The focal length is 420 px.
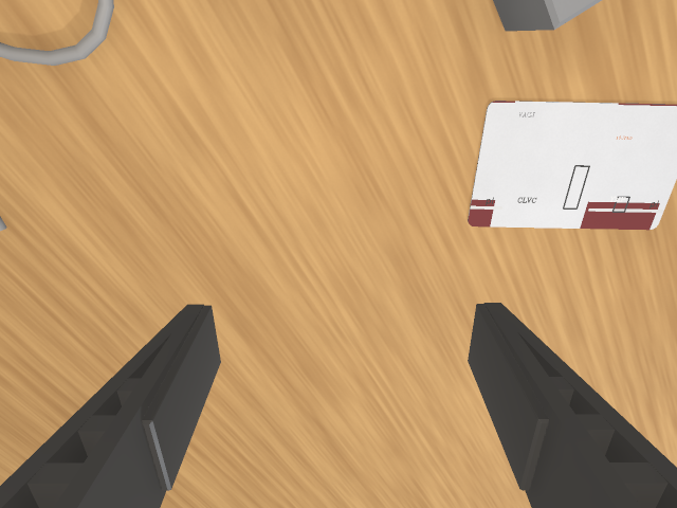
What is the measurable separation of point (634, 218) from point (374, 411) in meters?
0.17

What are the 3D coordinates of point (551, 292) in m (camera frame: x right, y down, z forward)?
(0.105, 0.019, 0.208)

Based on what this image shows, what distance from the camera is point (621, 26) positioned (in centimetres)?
15.5

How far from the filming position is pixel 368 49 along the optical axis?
0.16 m

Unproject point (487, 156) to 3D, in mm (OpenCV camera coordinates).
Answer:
(62, -41, 176)

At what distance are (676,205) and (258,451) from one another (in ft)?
0.85

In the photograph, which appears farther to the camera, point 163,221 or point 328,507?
point 328,507

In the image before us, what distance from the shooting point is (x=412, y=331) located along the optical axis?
0.719 feet

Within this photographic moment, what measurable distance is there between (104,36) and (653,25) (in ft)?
0.66

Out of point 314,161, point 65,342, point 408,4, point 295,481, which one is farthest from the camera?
point 295,481

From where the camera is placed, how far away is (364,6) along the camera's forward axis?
152mm

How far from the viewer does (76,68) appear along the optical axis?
0.532 ft

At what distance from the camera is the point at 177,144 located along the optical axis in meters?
0.17

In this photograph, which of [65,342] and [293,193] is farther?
[65,342]

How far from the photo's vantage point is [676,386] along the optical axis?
0.774 feet

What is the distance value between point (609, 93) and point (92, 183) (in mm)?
217

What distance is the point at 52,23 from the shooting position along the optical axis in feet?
0.51

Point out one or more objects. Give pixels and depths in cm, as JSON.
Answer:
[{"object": "card", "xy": [574, 165], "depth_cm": 17.8}]
